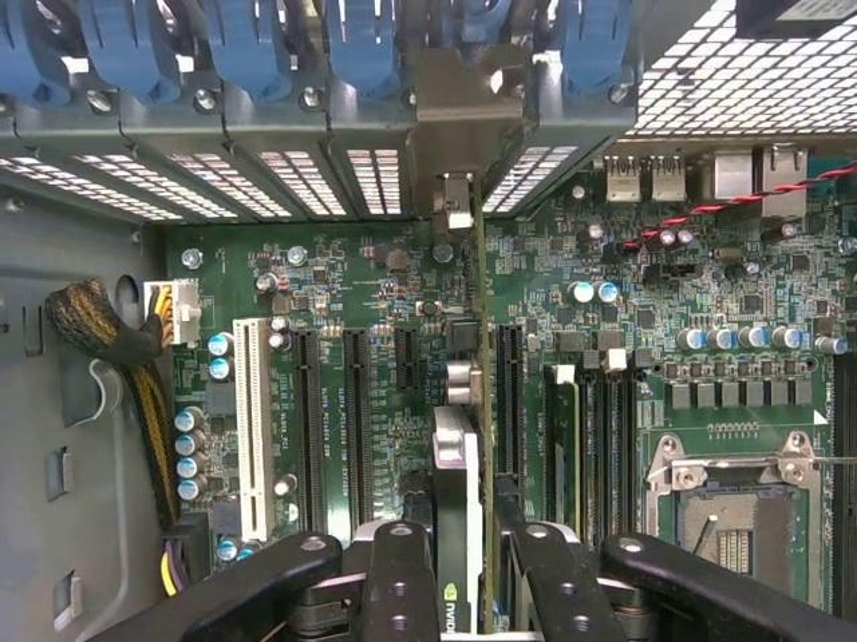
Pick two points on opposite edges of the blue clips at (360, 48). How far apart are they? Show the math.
True size ~ 1.2 cm
Edges: (330, 51), (397, 46)
Size in pixels = sqrt((397 - 330)**2 + (51 - 46)**2) = 67 px
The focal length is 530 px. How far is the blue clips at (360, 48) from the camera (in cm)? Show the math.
Depth = focal length * true size / size in pixels = 530 * 1.2 / 67 = 9.5 cm
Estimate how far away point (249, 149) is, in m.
0.115
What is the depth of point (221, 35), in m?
0.088
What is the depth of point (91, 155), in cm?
11.5
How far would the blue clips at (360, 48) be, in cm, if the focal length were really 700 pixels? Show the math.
Depth = focal length * true size / size in pixels = 700 * 1.2 / 67 = 12.5 cm
